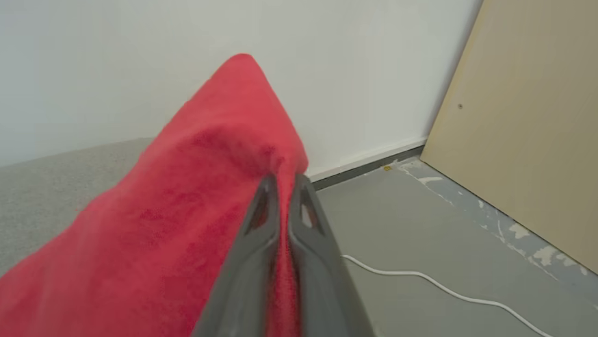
Operator: What is the distance between the camera and the white wall seen at (131, 7)?
1. 32.8 inches
2. 17.7 inches
3. 9.5 inches
4. 5.1 inches
Robot: 2
Operator: What is the distance between the camera and the surface at (144, 58)?
1. 19.3 inches
2. 34.9 inches
Robot: 1
Operator: What is the distance between the camera and the surface at (87, 116)?
1. 19.1 inches
2. 8.9 inches
Robot: 1
Operator: What is the distance between the camera and the surface at (68, 118)?
1. 18.7 inches
2. 135.3 inches
3. 69.9 inches
4. 36.1 inches
Robot: 1
Operator: What is the distance between the camera and the surface at (184, 88)?
1. 30.3 inches
2. 21.3 inches
Robot: 2
Operator: What is the distance between the camera and the surface at (128, 153)?
1. 22.0 inches
2. 10.4 inches
3. 15.2 inches
Robot: 3
Operator: How far away does the surface at (302, 70) sit from the point where this was shot?
1. 44.4 inches
2. 14.6 inches
3. 8.4 inches
4. 25.5 inches
Robot: 4
